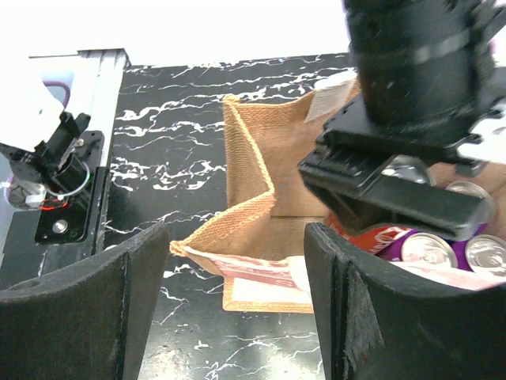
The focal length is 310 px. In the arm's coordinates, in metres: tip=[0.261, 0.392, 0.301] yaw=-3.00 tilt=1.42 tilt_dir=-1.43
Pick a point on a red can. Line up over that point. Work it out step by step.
Red can: pixel (376, 239)
Where the gripper would land: (242, 321)
Error right in the image ≈ 0.110 m
Error up in the image ≈ 0.033 m
Image right, in the arm's axes = (cos(yaw), sin(yaw)) = (cos(-3.00), sin(-3.00)) = (-0.990, -0.141)
Image up, in the arm's axes = (-sin(yaw), cos(yaw)) = (0.141, -0.990)
Move = error right × image right + error up × image up = 0.110 × (-0.990, -0.141) + 0.033 × (0.141, -0.990) = (-0.104, -0.048) m
Target = tip + move = (0.261, 0.392) + (-0.104, -0.048) = (0.157, 0.344) m
Distance to move = √((-0.104)² + (-0.048)²) = 0.115 m
Lined up to begin with (within 0.02 m)? 0.115 ≥ 0.02, so no
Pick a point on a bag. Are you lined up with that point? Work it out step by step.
Bag: pixel (269, 190)
Where the gripper would land: (242, 321)
Error right in the image ≈ 0.020 m
Error up in the image ≈ 0.044 m
Image right, in the arm's axes = (cos(yaw), sin(yaw)) = (cos(-3.00), sin(-3.00)) = (-0.990, -0.141)
Image up, in the arm's axes = (-sin(yaw), cos(yaw)) = (0.141, -0.990)
Move = error right × image right + error up × image up = 0.020 × (-0.990, -0.141) + 0.044 × (0.141, -0.990) = (-0.014, -0.046) m
Target = tip + move = (0.261, 0.392) + (-0.014, -0.046) = (0.247, 0.346) m
Distance to move = √((-0.014)² + (-0.046)²) = 0.048 m
Lined up (within 0.02 m)? 0.048 ≥ 0.02, so no
